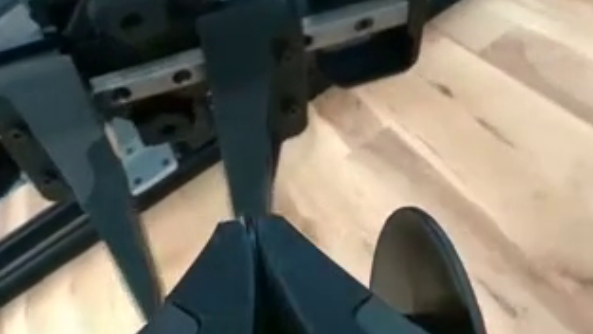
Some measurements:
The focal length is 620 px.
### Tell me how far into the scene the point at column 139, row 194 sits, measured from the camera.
about 0.542m

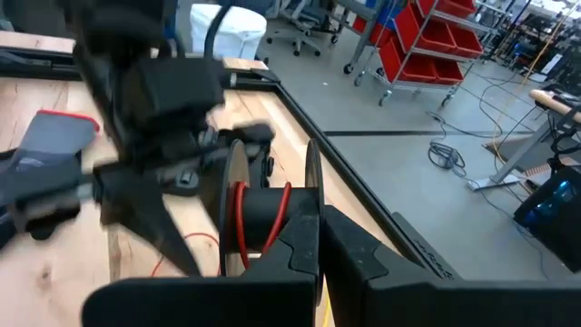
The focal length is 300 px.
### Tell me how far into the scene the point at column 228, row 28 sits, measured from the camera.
about 1.550m

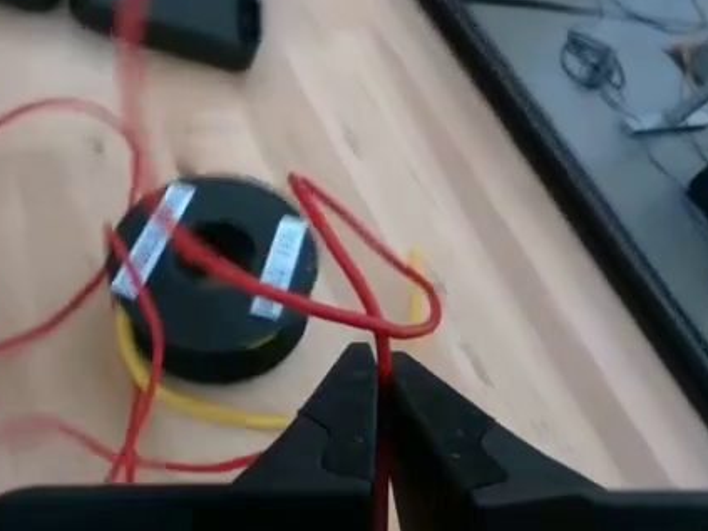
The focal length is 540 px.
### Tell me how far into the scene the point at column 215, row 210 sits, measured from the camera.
about 0.186m

